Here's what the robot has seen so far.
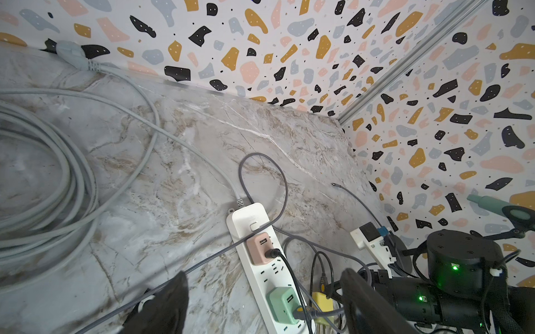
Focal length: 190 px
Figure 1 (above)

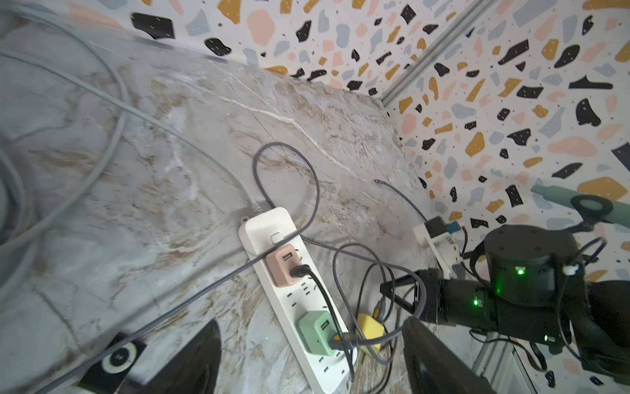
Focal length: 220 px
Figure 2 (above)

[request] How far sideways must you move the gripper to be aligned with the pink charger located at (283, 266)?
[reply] Best guess: 31 millimetres to the left.
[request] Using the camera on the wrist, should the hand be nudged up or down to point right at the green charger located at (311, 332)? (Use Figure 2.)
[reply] Down, as the camera sees it.
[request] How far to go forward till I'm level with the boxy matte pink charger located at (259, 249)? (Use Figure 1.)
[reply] 139 millimetres in the pointing direction.
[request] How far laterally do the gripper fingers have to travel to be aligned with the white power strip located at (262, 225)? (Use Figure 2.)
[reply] Looks like 67 millimetres to the left.
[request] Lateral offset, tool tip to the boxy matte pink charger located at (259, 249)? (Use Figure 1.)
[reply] Should be 7 millimetres to the left.
